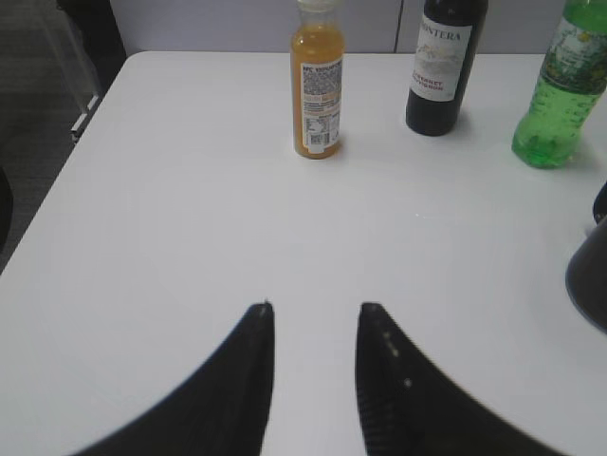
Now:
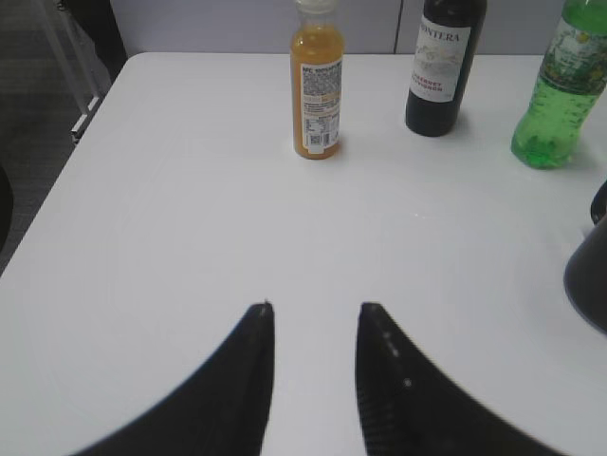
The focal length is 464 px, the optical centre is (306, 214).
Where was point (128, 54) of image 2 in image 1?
[127, 53]
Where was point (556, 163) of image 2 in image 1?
[557, 163]
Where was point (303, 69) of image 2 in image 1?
[304, 69]
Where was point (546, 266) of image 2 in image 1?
[548, 266]
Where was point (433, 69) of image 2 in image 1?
[434, 68]
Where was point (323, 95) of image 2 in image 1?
[324, 94]
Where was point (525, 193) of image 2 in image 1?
[526, 192]
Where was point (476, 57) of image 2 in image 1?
[477, 56]
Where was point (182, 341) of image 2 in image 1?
[182, 341]
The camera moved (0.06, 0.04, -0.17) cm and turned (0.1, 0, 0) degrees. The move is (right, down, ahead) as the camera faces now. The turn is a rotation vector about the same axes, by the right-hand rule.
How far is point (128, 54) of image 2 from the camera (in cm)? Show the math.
Match in image 1: (127, 53)
Lens distortion: small
Corrected for the turn = (127, 53) rotated by (-0.1, 0, 0) degrees = (127, 54)
Shift in x = 127 - 128 = -1 px, too small to triangulate
Depth by eye ≈ 68.7 cm
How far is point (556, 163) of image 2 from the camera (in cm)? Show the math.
Match in image 1: (557, 163)
Lens distortion: small
Corrected for the turn = (557, 163) rotated by (-0.1, 0, 0) degrees = (557, 164)
Shift in x = 557 - 556 = 1 px, too small to triangulate
Depth by eye ≈ 48.0 cm
